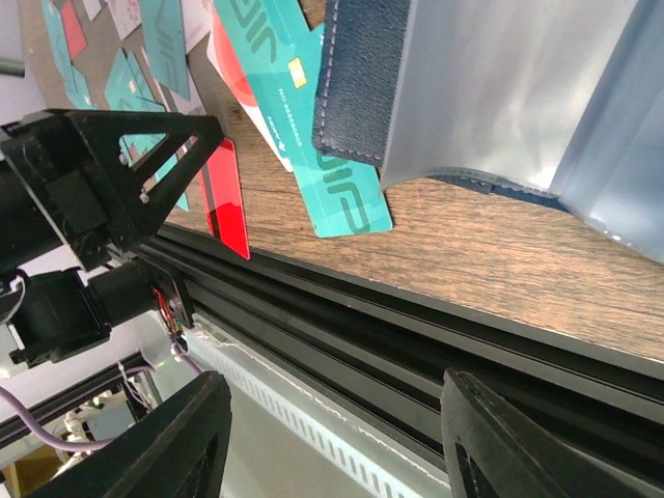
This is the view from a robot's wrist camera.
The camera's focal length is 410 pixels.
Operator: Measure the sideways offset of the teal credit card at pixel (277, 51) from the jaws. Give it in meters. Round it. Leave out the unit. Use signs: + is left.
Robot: 0.03
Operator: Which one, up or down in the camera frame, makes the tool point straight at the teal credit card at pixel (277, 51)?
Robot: up
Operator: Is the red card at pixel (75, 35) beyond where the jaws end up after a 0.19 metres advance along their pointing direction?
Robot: yes
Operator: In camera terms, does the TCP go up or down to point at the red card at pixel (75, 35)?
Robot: up
